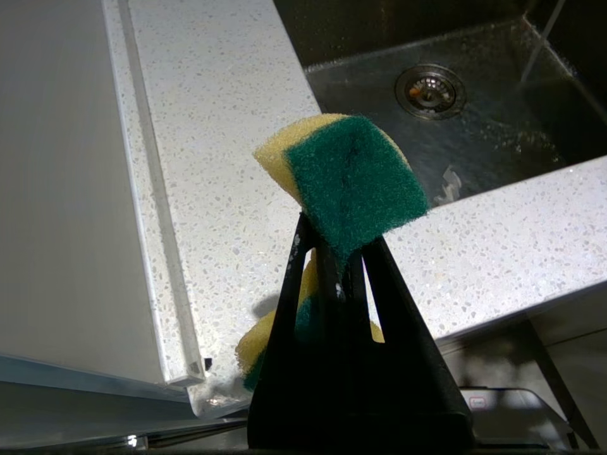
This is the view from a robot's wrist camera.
**Question:** Is the spot at pixel x=455, y=109 nearer the camera than the spot at pixel x=586, y=277, or is it the reverse?
**Answer:** the spot at pixel x=586, y=277

**Question:** With the spot at pixel x=258, y=103 as zero, what's the depth of the spot at pixel x=390, y=18? Measure in cm.
**Answer:** 26.9 cm

**Question:** Kindly provide the distance between the spot at pixel x=258, y=103 and the spot at pixel x=455, y=109. Measure in cm.
**Answer:** 36.3 cm

**Question:** Give the 3D distance separating the spot at pixel x=390, y=18 and the spot at pixel x=586, y=277. Measure in cm.
**Answer:** 45.8 cm

**Question:** In the actual world, the spot at pixel x=426, y=258 is how far from the spot at pixel x=422, y=28? Measure in cm.
**Answer:** 48.0 cm

